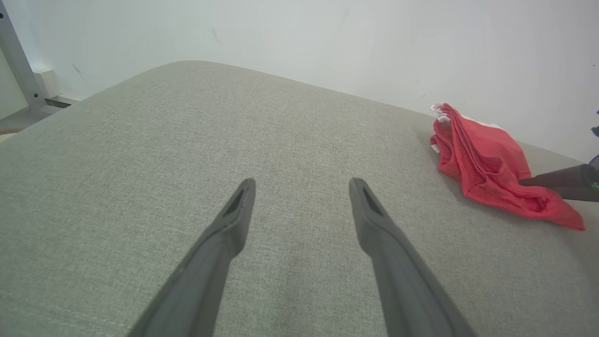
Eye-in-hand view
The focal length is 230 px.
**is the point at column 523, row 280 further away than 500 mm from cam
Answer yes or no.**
No

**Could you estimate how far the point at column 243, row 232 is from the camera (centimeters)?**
Approx. 8.8 cm

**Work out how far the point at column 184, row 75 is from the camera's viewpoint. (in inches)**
Approx. 15.8 in

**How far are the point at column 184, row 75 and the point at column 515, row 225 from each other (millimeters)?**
Approx. 518 mm

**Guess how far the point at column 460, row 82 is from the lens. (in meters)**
Approx. 0.611 m

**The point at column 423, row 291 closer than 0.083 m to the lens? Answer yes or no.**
Yes

